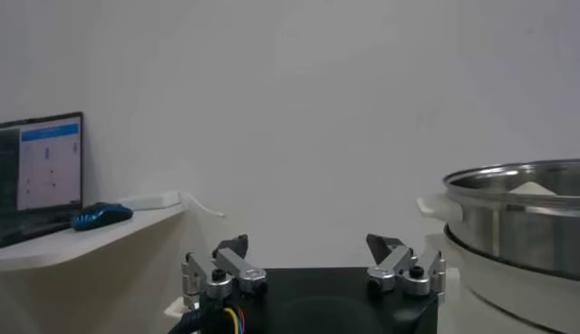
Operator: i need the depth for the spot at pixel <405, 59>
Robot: 62.7 centimetres
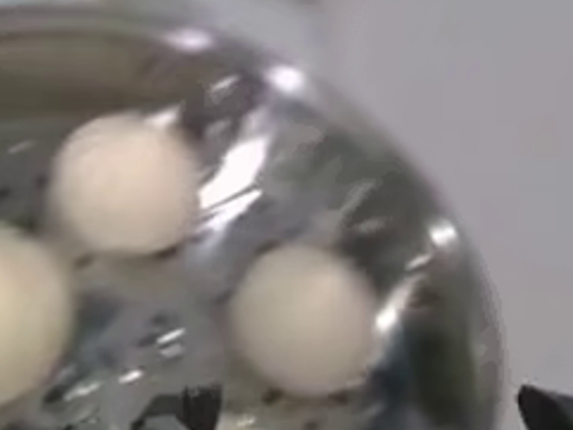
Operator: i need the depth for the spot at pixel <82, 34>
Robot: 40.0 centimetres
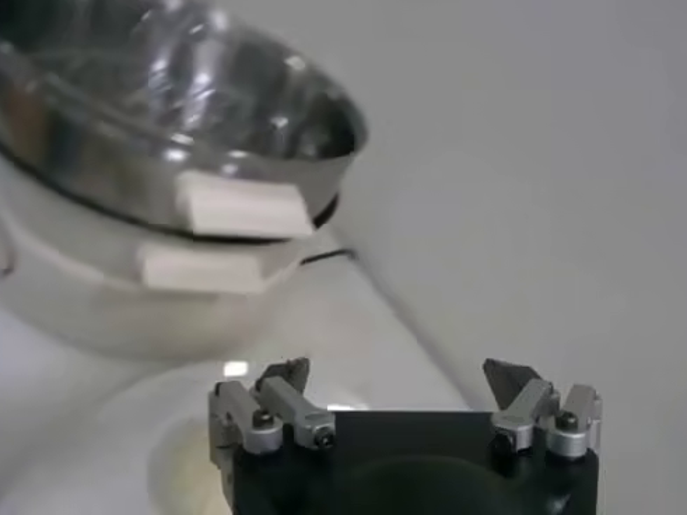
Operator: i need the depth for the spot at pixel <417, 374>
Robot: 50.0 centimetres
